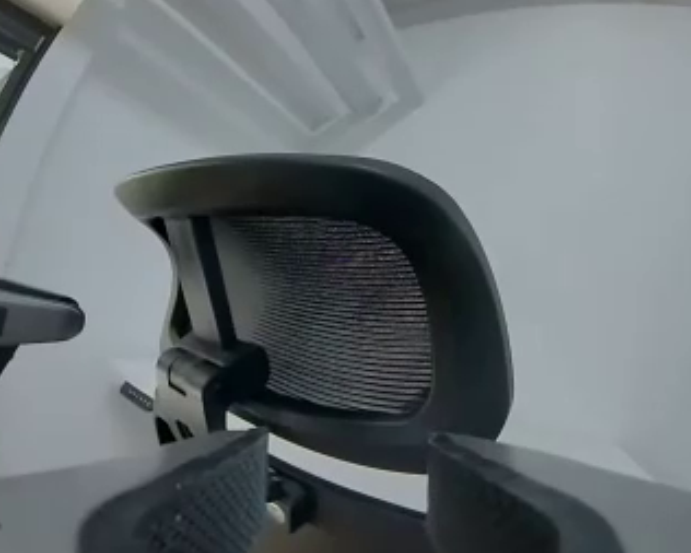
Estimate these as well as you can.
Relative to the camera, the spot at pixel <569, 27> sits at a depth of 0.950 m.
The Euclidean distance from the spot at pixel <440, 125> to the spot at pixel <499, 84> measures 0.277 m.
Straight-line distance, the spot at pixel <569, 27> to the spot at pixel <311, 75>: 1.045 m.
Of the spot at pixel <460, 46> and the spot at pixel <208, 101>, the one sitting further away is the spot at pixel <460, 46>.
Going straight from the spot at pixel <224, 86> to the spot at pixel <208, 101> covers 0.097 m.
